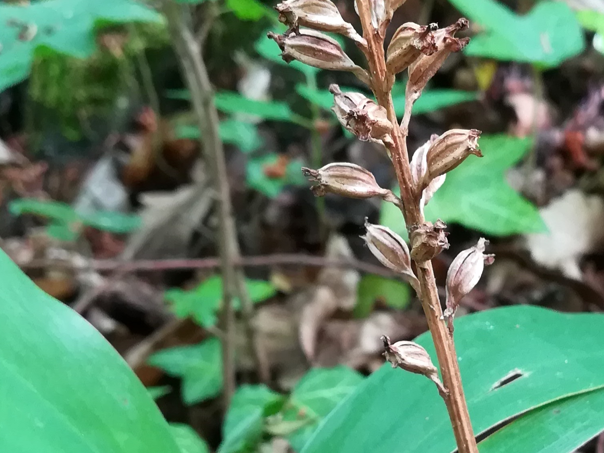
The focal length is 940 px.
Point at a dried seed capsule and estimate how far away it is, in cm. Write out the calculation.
Position in the image: (315, 51)
Opposite edges: (268, 34), (365, 73)
Span in the image = √((365 - 268)² + (73 - 34)²) = 105 px
Real span ≈ 1.5 cm
Depth = focal length · real span / span in the image = 940 · 1.5 / 105 = 13.4 cm
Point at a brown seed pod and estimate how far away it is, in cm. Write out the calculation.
Position in the image: (344, 181)
Opposite edges: (303, 172), (391, 194)
Span in the image = √((391 - 303)² + (194 - 172)²) = 91 px
Real span ≈ 1.4 cm
Depth = focal length · real span / span in the image = 940 · 1.4 / 91 = 14.5 cm
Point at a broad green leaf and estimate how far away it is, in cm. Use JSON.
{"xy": [415, 450], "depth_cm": 16.5}
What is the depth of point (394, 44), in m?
0.14
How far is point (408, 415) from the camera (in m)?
0.17
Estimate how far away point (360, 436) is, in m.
0.17
